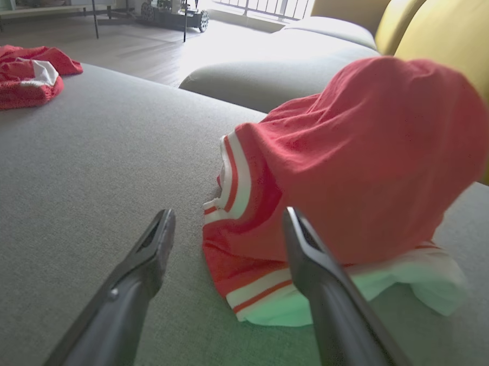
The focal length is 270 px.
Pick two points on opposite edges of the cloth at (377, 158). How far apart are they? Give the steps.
Real size ≈ 17.1 cm
Edge pixels: (205, 253), (483, 101)
Size in the image = √((483 - 205)² + (253 - 101)²) = 317 px
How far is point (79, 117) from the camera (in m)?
0.322
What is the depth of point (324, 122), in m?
0.142
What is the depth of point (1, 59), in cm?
35.7
